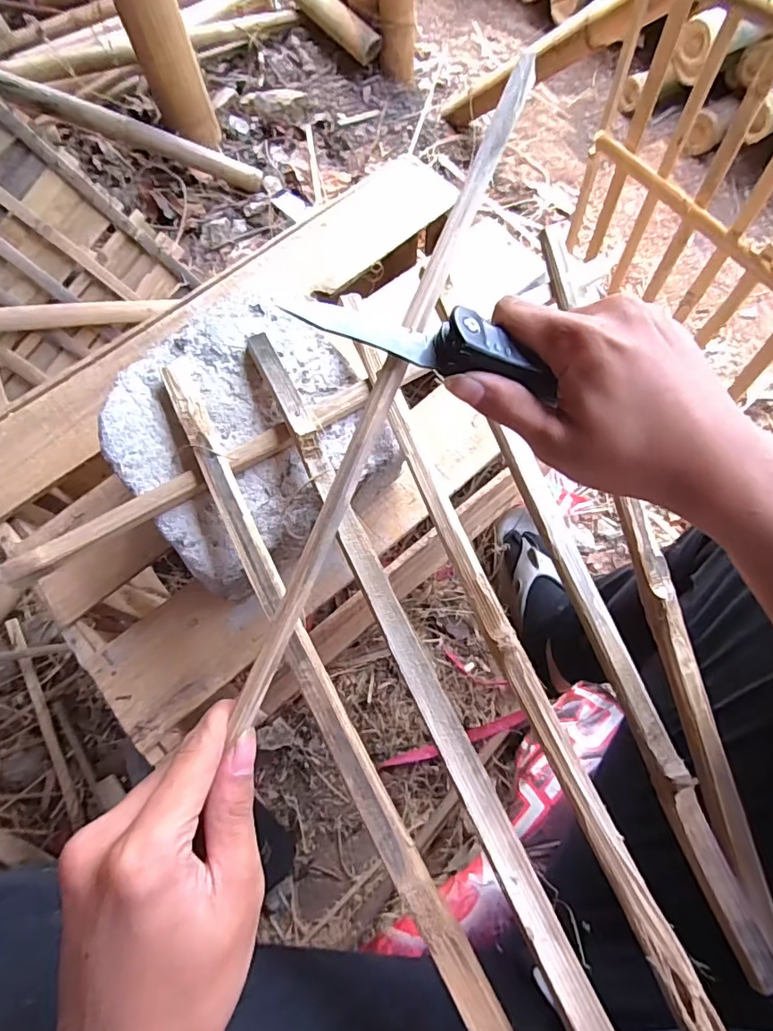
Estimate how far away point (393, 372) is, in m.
0.24
